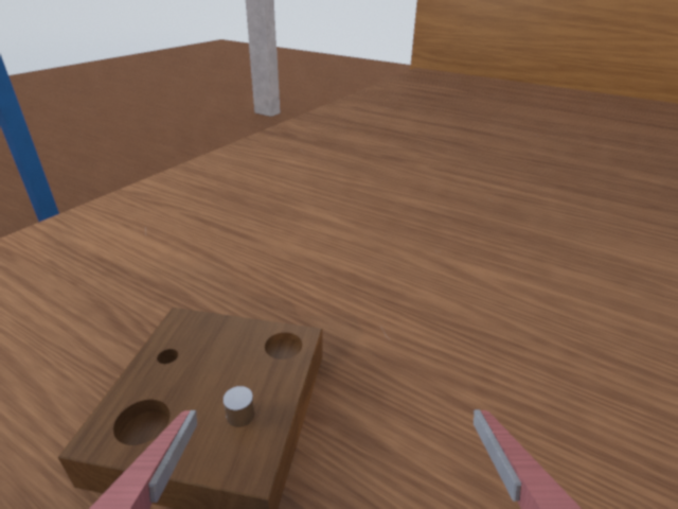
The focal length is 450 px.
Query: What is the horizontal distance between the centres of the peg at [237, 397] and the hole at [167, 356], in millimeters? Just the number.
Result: 51
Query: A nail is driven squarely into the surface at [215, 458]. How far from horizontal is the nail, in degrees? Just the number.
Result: 90
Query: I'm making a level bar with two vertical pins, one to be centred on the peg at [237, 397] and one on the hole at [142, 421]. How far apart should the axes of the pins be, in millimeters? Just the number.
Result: 39
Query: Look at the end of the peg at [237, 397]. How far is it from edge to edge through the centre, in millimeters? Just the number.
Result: 11
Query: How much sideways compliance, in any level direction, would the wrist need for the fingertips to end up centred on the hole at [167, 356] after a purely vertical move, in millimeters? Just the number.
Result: 92
